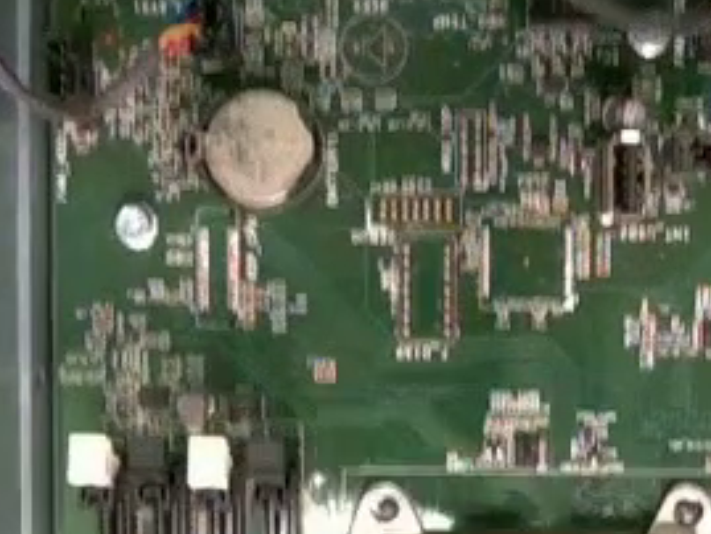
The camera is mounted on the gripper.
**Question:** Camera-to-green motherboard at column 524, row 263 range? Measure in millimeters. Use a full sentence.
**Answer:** The range from the camera to the green motherboard at column 524, row 263 is 191 mm.

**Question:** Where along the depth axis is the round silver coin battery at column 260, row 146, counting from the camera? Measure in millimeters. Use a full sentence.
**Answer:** The round silver coin battery at column 260, row 146 has a depth from the camera of 188 mm.

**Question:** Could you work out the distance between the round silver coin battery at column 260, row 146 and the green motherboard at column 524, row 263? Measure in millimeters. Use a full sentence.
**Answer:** The estimated distance from the green motherboard at column 524, row 263 to the round silver coin battery at column 260, row 146 is 52 mm.

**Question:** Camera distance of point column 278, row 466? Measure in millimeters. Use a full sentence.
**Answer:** The distance between the lens and point column 278, row 466 is 179 mm.

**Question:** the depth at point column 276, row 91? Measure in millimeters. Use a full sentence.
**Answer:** From the viewpoint of this photo, point column 276, row 91 is 190 mm away.

